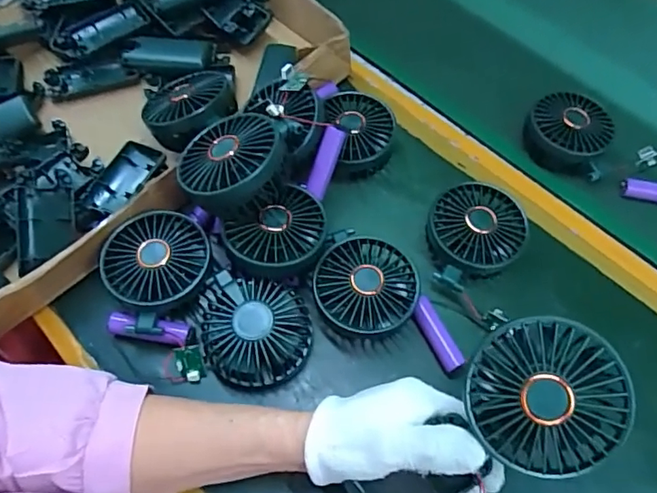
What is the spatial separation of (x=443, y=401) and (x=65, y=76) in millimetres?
509

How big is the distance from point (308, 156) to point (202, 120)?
10.4 cm

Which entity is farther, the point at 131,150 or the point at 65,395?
the point at 131,150

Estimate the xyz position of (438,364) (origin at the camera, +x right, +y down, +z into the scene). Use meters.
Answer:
(0.091, 0.097, 0.427)

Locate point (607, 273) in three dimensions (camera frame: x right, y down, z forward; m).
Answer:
(0.262, 0.025, 0.480)

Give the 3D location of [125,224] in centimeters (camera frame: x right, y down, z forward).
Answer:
(-17.1, -1.8, 44.5)

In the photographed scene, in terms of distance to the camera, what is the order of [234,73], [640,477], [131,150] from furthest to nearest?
[234,73], [131,150], [640,477]

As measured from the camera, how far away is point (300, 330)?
1.389 ft

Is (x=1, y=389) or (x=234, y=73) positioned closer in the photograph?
(x=1, y=389)

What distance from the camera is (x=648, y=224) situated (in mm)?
535

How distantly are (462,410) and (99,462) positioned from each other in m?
0.238

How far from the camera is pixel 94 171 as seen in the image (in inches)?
19.11

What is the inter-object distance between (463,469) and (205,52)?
48.9 cm

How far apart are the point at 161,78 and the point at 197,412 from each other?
1.187 feet

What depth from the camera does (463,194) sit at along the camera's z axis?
474mm

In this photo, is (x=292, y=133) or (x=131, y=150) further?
(x=131, y=150)

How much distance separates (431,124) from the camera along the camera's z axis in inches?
22.23

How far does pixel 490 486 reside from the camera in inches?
12.31

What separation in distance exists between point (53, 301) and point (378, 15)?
53.1 cm

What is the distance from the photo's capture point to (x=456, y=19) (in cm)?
66.8

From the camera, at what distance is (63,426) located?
13.24 inches

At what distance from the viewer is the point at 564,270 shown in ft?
1.554

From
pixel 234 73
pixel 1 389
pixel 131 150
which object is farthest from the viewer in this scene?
pixel 234 73
